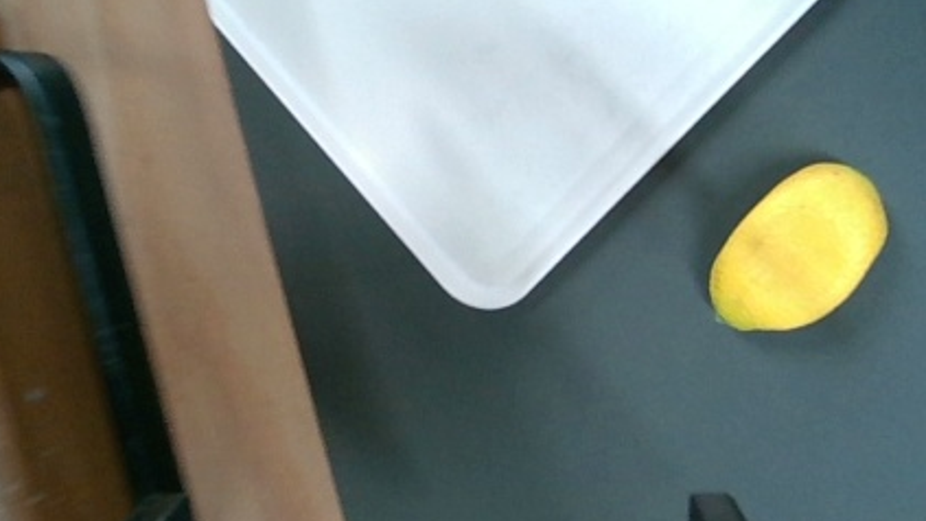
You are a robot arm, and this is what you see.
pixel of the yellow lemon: column 797, row 246
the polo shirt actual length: not in this picture
